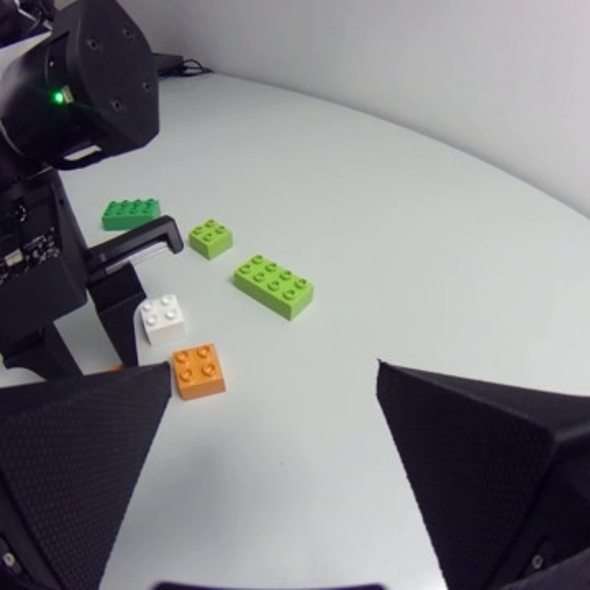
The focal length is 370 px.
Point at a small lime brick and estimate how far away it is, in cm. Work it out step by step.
Location: (207, 238)
Opposite edges: (191, 248), (229, 229)
Size in the image = √((229 - 191)² + (248 - 229)²) = 42 px
Actual size ≈ 4.3 cm
Depth = focal length × actual size / size in the image = 370 × 4.3 / 42 = 37.9 cm
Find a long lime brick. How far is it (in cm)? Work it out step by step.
Location: (272, 282)
Opposite edges: (262, 303), (284, 268)
Size in the image = √((284 - 262)² + (303 - 268)²) = 41 px
Actual size ≈ 3.5 cm
Depth = focal length × actual size / size in the image = 370 × 3.5 / 41 = 31.6 cm
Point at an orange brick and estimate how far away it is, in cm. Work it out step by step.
Location: (199, 369)
Opposite edges: (192, 347), (202, 397)
Size in the image = √((202 - 192)² + (397 - 347)²) = 51 px
Actual size ≈ 3.6 cm
Depth = focal length × actual size / size in the image = 370 × 3.6 / 51 = 26.1 cm
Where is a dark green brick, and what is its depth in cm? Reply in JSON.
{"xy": [131, 213], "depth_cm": 38.8}
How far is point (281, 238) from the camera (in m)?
0.387
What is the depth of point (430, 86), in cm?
58.9
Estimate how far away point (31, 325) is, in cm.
12.8
